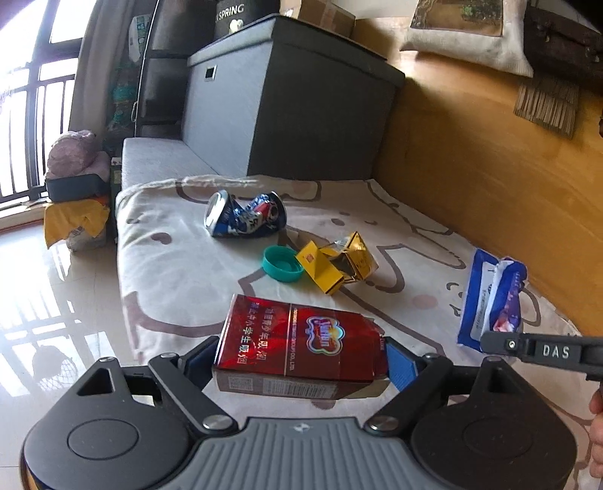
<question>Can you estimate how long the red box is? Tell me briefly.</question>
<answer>The longest measurement of the red box is around 8 cm.</answer>
